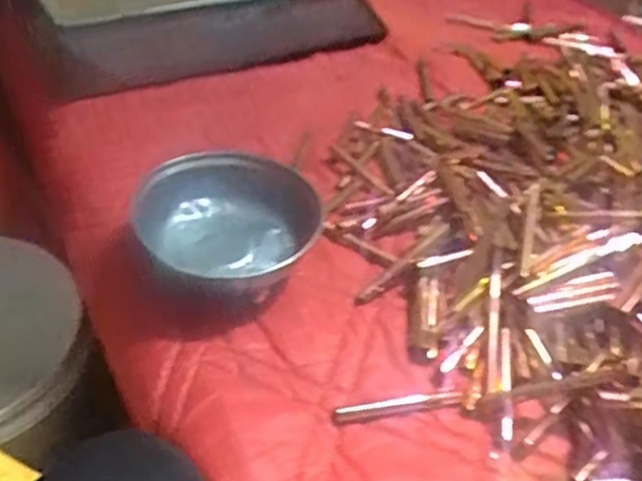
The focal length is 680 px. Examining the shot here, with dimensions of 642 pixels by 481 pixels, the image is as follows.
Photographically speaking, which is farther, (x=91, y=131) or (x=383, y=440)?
(x=91, y=131)

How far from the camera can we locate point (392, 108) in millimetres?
718

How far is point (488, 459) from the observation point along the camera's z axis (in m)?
0.442

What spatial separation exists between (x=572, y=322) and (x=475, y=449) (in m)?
0.124

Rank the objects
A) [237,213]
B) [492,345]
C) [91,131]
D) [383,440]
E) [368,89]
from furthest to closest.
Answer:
[368,89] > [91,131] > [237,213] > [492,345] > [383,440]

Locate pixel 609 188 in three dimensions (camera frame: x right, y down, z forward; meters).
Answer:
(0.259, -0.047, 0.625)

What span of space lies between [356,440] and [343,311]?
0.108m

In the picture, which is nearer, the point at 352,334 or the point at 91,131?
the point at 352,334

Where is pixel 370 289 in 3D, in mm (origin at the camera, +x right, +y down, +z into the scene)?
(38, 38, 526)

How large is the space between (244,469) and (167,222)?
0.221 metres

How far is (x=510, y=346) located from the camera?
494 millimetres

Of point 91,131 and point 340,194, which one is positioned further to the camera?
point 91,131

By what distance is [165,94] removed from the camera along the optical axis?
0.781 m

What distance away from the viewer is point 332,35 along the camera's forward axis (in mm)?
778

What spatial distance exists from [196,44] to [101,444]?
446mm

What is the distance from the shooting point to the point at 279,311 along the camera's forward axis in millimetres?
511

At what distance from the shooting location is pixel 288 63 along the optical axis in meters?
0.795

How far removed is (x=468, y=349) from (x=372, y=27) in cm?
45.4

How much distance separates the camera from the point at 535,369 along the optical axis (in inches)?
19.34

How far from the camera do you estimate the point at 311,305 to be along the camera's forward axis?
51.5 centimetres

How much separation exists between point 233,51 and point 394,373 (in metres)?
0.426

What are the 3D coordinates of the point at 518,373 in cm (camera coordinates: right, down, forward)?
(13.8, 9.3, 48.2)

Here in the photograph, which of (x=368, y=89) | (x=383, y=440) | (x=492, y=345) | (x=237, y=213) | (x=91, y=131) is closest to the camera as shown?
(x=383, y=440)
